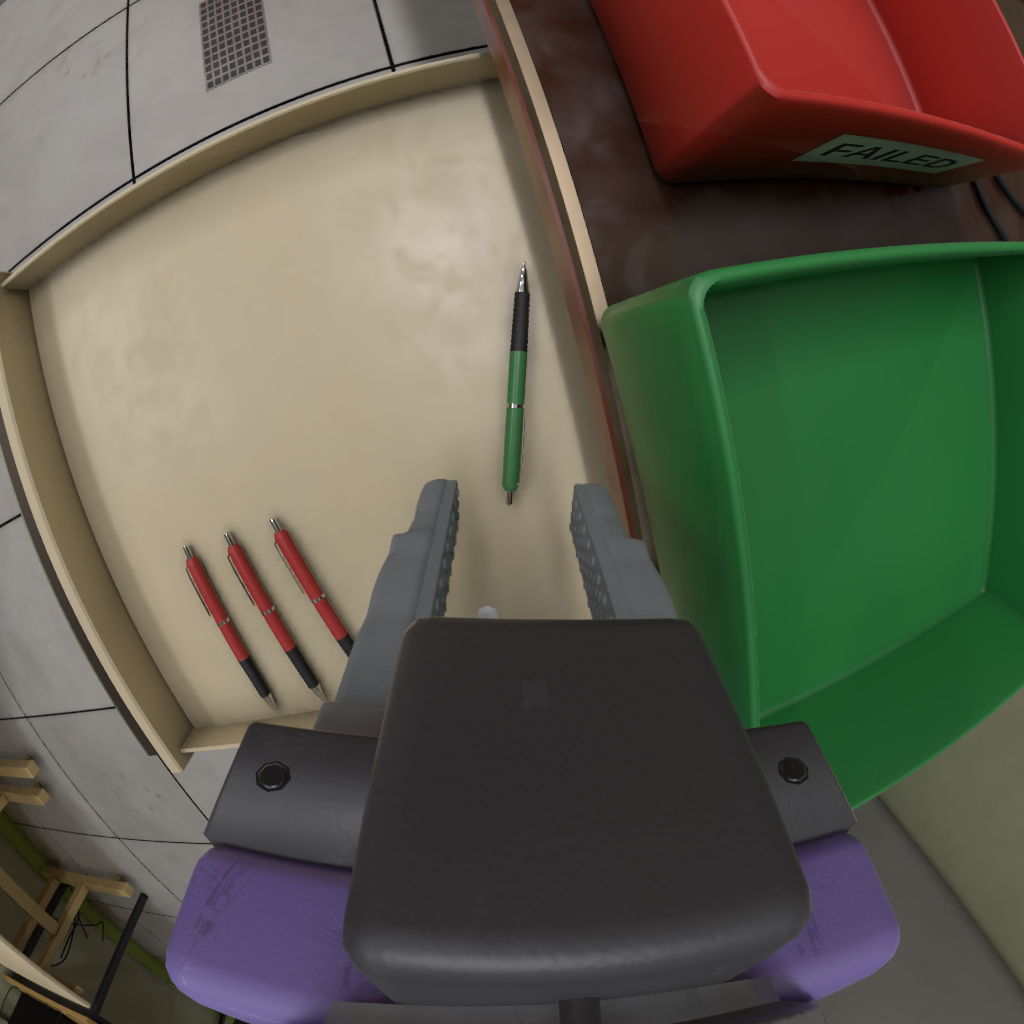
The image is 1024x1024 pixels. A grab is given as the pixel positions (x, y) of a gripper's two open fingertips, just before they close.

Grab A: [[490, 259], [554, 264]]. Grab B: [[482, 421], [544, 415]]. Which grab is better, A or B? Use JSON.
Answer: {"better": "B", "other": "off_balance"}

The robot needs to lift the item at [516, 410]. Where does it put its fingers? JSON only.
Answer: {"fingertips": [[488, 381], [542, 385]]}

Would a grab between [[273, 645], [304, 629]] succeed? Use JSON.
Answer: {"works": true}

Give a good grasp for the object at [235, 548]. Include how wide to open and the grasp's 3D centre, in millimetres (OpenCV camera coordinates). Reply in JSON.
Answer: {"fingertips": [[260, 624], [294, 612]], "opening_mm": 31, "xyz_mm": [-159, 72, 313]}

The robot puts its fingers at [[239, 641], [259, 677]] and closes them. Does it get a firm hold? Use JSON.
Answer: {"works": false, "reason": "too_narrow"}

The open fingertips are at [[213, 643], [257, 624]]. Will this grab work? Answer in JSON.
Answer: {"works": true}

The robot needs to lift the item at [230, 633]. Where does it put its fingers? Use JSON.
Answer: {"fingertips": [[218, 637], [250, 627]]}

